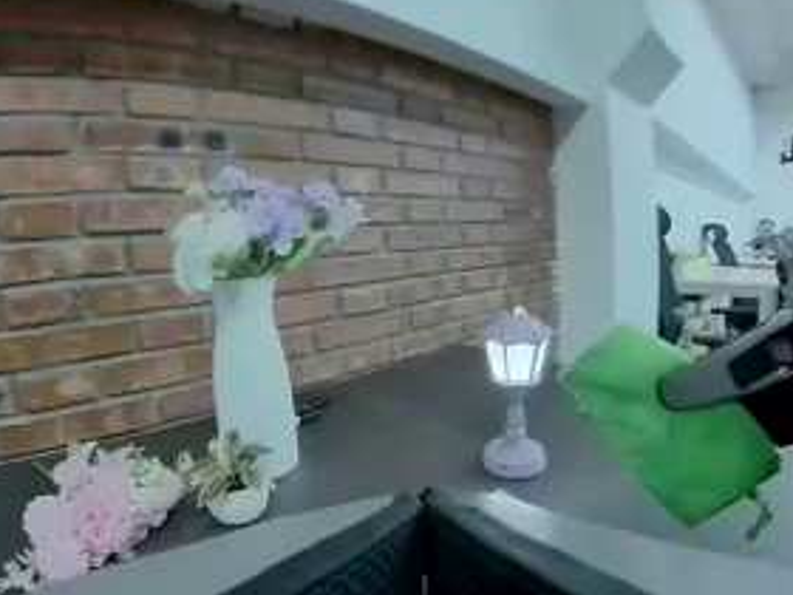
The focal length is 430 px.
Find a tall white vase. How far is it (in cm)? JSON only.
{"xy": [253, 383], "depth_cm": 45.8}
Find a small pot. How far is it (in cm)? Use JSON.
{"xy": [233, 508], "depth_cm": 36.4}
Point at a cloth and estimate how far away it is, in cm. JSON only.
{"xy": [706, 460], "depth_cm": 23.1}
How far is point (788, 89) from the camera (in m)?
3.77
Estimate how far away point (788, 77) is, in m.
3.73
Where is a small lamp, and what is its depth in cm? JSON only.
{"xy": [516, 344], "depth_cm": 43.2}
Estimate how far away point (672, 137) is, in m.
1.80
